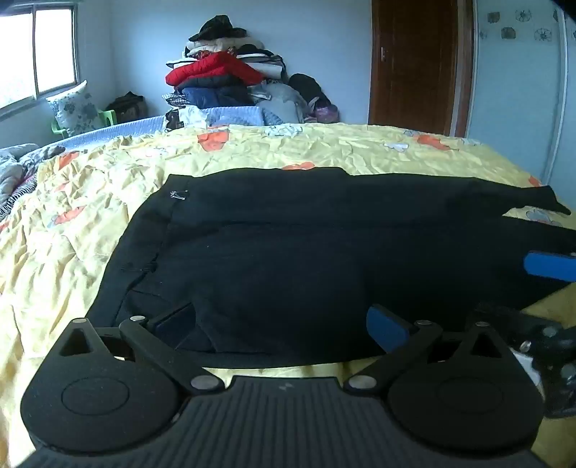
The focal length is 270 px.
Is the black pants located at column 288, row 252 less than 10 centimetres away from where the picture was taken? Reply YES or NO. NO.
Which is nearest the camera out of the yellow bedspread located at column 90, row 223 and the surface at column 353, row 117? yellow bedspread located at column 90, row 223
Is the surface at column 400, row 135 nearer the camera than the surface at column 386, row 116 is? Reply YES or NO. YES.
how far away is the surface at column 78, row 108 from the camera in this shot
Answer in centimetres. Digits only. 147.5
